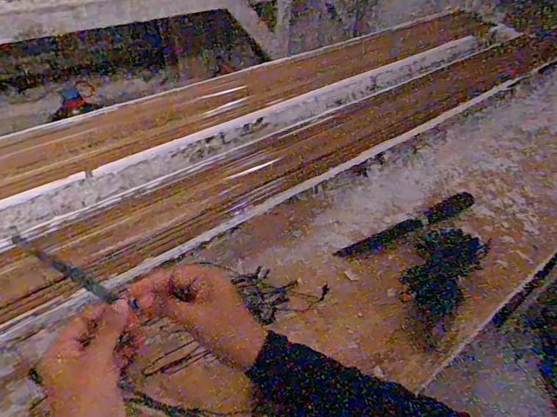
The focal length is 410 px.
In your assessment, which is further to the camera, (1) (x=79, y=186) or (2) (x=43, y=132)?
(2) (x=43, y=132)

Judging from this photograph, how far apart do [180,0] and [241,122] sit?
3.076 feet

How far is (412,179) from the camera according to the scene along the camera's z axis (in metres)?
0.694

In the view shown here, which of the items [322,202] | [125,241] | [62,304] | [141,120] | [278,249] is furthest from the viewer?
[141,120]

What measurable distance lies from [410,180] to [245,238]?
30.0 cm

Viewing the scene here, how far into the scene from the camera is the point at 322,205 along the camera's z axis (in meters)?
0.646

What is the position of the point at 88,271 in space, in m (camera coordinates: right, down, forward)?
(-0.216, 0.073, 0.483)

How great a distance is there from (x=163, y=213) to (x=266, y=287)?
0.171m

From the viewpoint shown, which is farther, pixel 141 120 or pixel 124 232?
pixel 141 120

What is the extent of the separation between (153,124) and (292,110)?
273mm

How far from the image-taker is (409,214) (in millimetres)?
621

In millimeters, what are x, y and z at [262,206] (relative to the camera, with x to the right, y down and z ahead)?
(-24, -3, 626)

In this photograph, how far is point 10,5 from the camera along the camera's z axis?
1218mm

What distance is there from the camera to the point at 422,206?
0.641 meters

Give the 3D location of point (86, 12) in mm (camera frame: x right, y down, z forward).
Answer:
(-600, -613, 1324)

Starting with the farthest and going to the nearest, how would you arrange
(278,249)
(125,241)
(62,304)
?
1. (278,249)
2. (125,241)
3. (62,304)

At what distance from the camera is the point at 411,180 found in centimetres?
69.2

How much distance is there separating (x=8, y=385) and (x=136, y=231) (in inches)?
8.04

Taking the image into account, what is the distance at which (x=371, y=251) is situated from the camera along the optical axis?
58.6 centimetres

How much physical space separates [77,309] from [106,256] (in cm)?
6.8

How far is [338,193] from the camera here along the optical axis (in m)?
0.663

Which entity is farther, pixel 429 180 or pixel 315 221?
pixel 429 180

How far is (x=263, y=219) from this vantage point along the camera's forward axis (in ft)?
2.027
